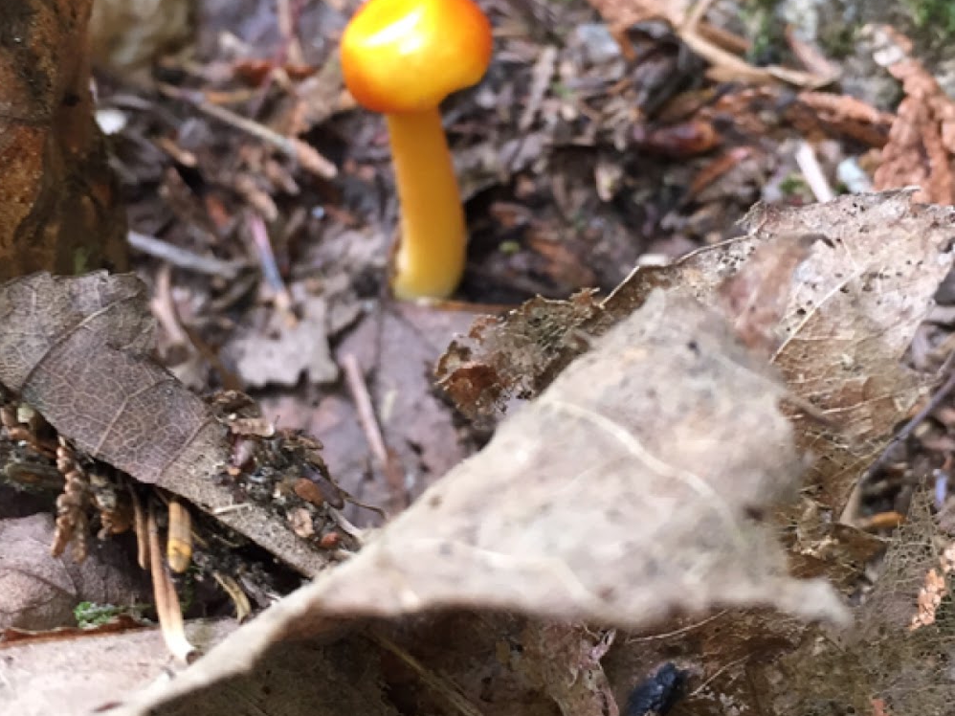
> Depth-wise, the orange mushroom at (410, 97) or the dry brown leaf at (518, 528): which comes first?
The dry brown leaf.
